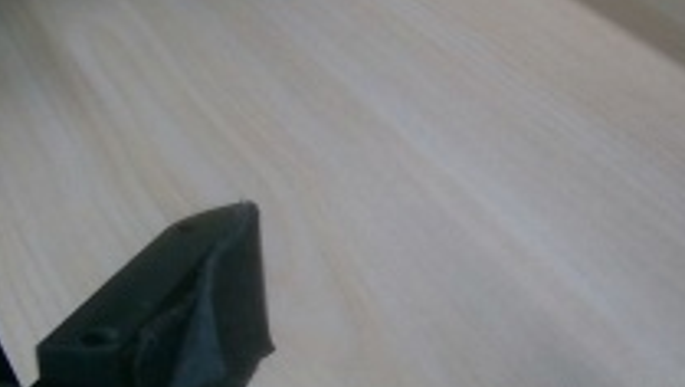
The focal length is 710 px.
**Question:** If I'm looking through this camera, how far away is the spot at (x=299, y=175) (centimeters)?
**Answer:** Looks like 19.4 cm.

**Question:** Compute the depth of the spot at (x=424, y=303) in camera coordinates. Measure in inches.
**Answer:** About 6.5 in.

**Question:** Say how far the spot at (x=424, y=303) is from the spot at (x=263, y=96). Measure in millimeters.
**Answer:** Around 83 mm.

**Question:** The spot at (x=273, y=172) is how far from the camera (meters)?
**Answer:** I'd estimate 0.197 m.

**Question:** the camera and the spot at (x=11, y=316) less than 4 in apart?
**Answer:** no

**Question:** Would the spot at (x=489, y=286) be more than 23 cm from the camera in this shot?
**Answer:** no

